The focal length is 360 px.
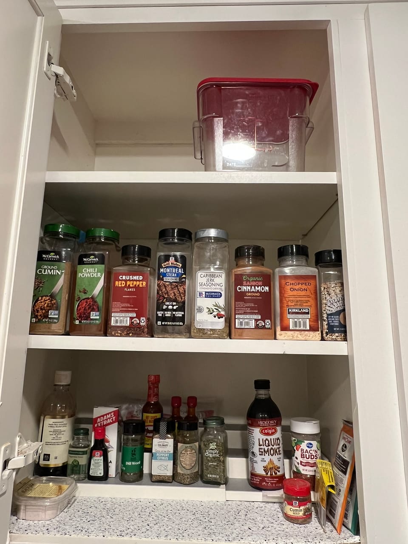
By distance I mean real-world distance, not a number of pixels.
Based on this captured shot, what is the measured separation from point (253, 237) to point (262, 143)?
1.30ft

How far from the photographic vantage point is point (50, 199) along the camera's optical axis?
0.91 metres

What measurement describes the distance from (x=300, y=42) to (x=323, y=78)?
16 cm

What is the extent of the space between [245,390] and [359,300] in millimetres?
568

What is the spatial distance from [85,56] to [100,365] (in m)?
0.93

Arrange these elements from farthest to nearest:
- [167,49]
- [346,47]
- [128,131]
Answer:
[128,131], [167,49], [346,47]

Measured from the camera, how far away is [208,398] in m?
1.12

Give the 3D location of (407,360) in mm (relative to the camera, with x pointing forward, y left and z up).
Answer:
(648, -365, -158)

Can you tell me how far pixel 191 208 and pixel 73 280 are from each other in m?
0.35

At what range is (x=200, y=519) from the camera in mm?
701

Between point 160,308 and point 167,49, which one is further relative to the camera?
point 167,49

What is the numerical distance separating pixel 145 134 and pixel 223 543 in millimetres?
1206

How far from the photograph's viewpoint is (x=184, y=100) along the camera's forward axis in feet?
3.96

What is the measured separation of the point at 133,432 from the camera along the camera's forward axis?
0.85 meters

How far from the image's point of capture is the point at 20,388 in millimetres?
682

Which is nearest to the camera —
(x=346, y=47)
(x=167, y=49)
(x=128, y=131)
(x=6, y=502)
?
(x=6, y=502)

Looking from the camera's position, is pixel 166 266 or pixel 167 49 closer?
pixel 166 266

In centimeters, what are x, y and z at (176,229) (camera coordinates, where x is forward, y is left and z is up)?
(84, 6, 10)

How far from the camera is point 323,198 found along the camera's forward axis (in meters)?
0.88

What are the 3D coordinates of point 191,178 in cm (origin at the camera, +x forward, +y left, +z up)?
(79, 3, 21)

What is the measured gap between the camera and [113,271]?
81 cm

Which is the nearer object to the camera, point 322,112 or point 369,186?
point 369,186

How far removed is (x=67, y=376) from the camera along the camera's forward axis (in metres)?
0.93
